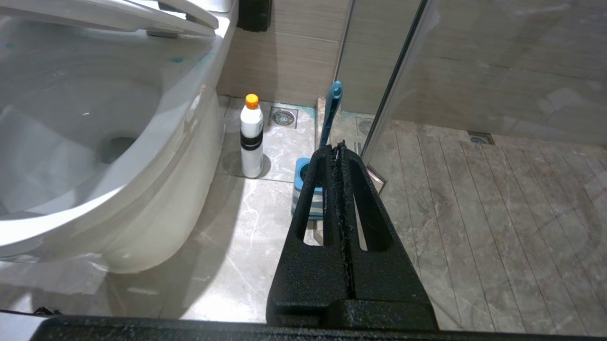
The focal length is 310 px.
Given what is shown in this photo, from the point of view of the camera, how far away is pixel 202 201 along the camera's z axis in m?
0.831

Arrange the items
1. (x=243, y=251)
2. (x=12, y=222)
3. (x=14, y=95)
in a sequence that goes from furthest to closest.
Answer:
(x=243, y=251), (x=14, y=95), (x=12, y=222)

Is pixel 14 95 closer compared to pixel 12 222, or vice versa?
pixel 12 222

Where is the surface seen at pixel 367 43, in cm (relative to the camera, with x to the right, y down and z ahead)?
(19.6, -39.7, 93.9)

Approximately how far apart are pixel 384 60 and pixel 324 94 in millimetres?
246

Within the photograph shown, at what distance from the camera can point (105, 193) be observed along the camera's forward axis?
408mm

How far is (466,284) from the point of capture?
2.481 feet

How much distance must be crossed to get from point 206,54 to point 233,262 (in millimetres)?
492

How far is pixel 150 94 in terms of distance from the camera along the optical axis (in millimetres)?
630

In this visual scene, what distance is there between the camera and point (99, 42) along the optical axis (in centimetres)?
60.0

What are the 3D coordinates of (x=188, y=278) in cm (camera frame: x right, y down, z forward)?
(-27.7, 25.6, 72.3)

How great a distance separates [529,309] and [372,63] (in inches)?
31.89

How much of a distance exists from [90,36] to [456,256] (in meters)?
0.993

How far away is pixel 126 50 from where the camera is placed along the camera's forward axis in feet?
1.986

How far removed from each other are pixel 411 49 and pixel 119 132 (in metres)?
0.644

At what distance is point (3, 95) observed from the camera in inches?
20.85

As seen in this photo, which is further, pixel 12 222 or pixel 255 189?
pixel 255 189

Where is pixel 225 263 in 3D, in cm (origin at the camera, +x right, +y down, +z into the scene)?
(-20.0, 23.1, 76.3)

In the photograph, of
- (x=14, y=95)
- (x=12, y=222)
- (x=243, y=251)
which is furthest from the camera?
(x=243, y=251)

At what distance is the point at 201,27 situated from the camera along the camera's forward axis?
1.982 feet

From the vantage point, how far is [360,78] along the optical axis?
103.8 cm

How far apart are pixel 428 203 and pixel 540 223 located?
1.114 feet

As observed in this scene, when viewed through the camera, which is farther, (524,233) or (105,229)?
(524,233)
